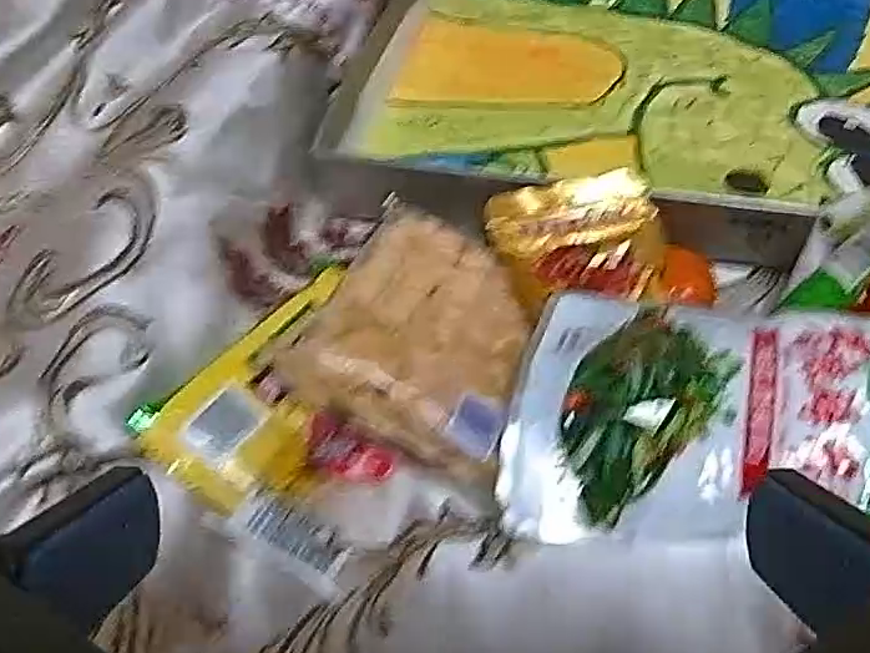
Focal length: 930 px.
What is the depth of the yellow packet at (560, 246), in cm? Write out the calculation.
True span ≈ 6.0 cm
Edge pixels: (503, 257), (662, 228)
Apparent span = √((662 - 503)² + (257 - 228)²) = 162 px
Distance = focal length × true span / apparent span = 930 × 6.0 / 162 = 34.4 cm
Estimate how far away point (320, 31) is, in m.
0.442
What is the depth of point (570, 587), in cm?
24.4
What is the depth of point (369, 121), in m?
0.439
